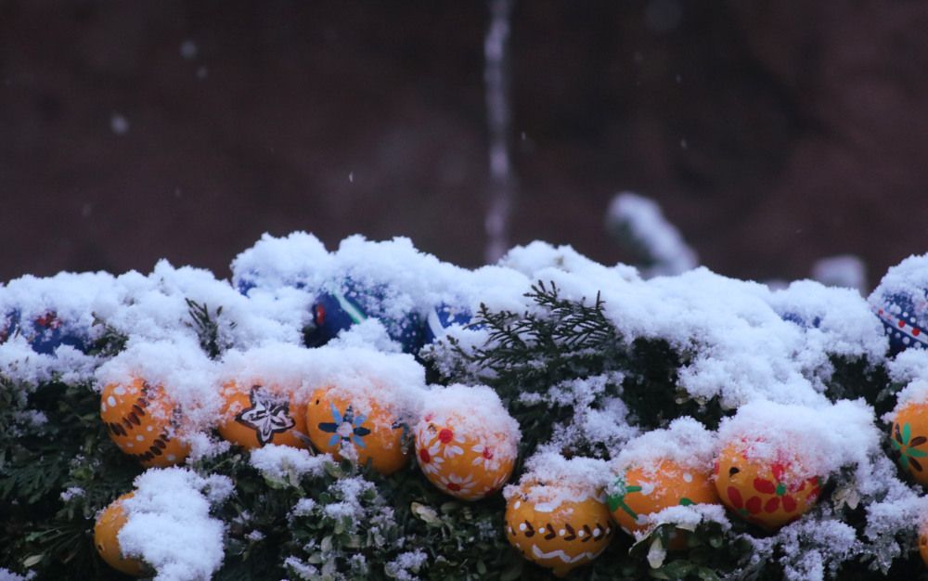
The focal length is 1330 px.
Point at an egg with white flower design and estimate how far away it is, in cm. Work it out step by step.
Position in the image: (466, 441)
Opposite edges: (454, 385), (479, 498)
Apparent span = sqrt((479 - 454)^2 + (498 - 385)^2) = 116 px
Actual span ≈ 4.9 cm
Distance from the camera = focal length * actual span / apparent span = 1330 * 4.9 / 116 = 56.2 cm
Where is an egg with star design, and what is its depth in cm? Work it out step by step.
Position in the image: (262, 416)
Opposite edges: (224, 405), (304, 429)
Apparent span = sqrt((304 - 224)^2 + (429 - 405)^2) = 84 px
Actual span ≈ 3.7 cm
Distance from the camera = focal length * actual span / apparent span = 1330 * 3.7 / 84 = 58.6 cm
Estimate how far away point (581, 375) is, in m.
0.581
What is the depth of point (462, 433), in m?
0.556
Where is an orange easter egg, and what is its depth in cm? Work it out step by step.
Position in the image: (557, 527)
Opposite edges: (506, 515), (611, 539)
Apparent span = sqrt((611 - 506)^2 + (539 - 515)^2) = 108 px
Actual span ≈ 4.4 cm
Distance from the camera = focal length * actual span / apparent span = 1330 * 4.4 / 108 = 54.2 cm
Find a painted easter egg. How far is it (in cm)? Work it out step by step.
Position in the image: (359, 310)
Opposite edges: (313, 309), (421, 323)
Apparent span = sqrt((421 - 313)^2 + (323 - 309)^2) = 109 px
Actual span ≈ 5.2 cm
Distance from the camera = focal length * actual span / apparent span = 1330 * 5.2 / 109 = 63.4 cm
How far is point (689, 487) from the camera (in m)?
0.544
